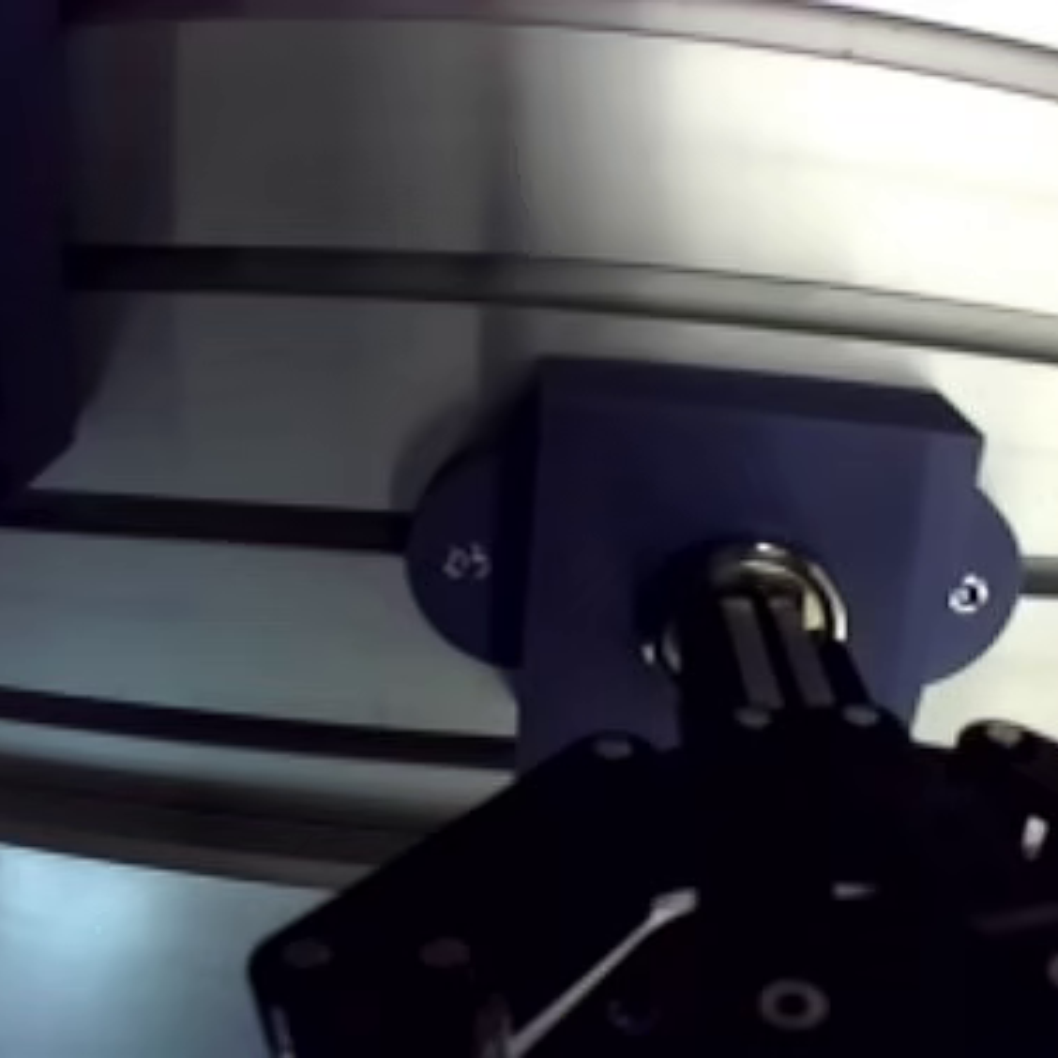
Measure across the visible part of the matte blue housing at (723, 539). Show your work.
Real span ≈ 11.1 cm
Endpoints: (409, 579), (995, 506)
Apparent span = √((995 - 409)² + (579 - 506)²) = 591 px
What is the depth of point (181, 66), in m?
0.167
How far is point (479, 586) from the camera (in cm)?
19.8
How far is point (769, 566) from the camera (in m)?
0.174
